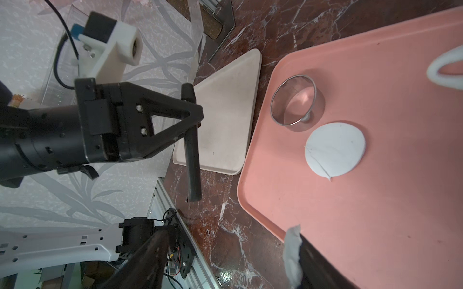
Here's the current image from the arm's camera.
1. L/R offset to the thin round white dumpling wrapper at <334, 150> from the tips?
13.3 cm to the right.
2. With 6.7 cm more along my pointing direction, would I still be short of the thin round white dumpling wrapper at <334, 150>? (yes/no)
Yes.
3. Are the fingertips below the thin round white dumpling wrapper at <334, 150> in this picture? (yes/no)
Yes.
